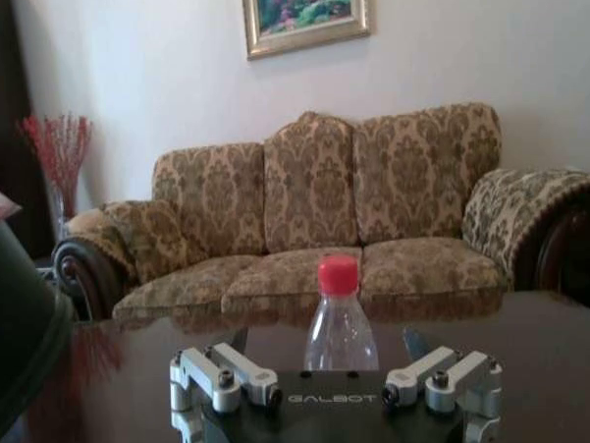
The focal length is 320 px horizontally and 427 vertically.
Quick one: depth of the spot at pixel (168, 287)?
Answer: 142 cm
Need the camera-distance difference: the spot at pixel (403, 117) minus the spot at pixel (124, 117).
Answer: -66 cm
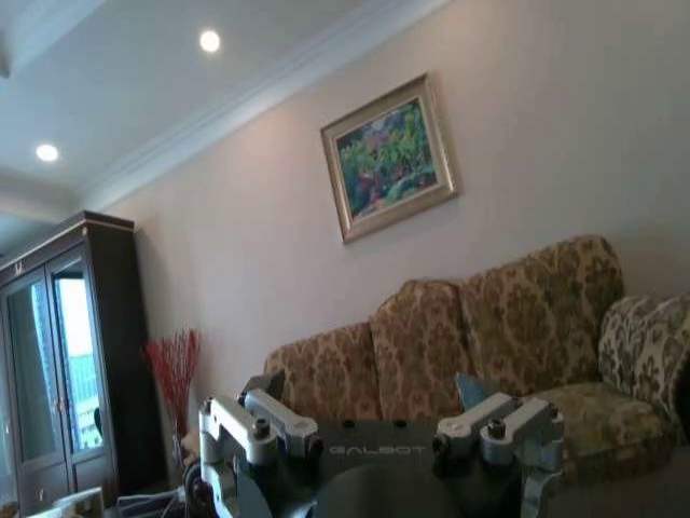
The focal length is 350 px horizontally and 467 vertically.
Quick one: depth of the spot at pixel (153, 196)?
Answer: 300 cm
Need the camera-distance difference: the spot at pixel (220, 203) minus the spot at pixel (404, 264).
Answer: 47 cm
